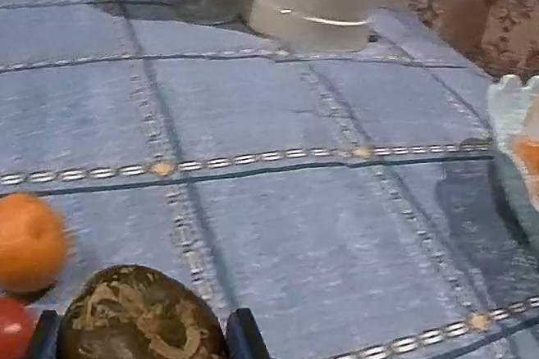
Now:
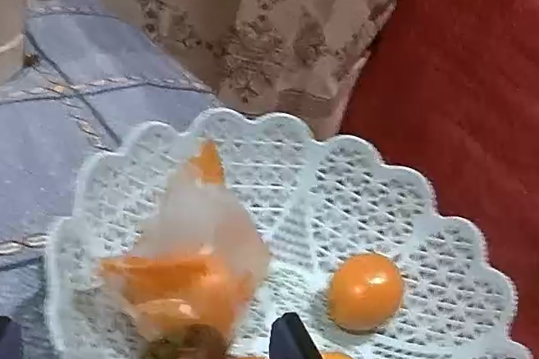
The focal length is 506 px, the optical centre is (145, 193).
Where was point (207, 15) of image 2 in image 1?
[458, 33]
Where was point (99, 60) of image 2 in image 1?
[425, 45]
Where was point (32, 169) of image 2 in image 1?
[413, 105]
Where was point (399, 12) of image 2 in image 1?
out of view
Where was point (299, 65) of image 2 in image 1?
hidden
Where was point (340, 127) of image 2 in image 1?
out of view
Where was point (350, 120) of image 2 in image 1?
out of view
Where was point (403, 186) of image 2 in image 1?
out of view
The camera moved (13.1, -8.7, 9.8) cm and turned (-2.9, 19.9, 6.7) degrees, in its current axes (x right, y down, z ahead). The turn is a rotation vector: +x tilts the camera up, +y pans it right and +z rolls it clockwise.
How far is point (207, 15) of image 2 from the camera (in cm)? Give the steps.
In image 1: (458, 33)
Lens distortion: too large to triangulate
Depth by eye ≈ 72.6 cm
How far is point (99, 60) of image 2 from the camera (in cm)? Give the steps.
In image 1: (425, 45)
Lens distortion: too large to triangulate
Depth by eye ≈ 39.8 cm
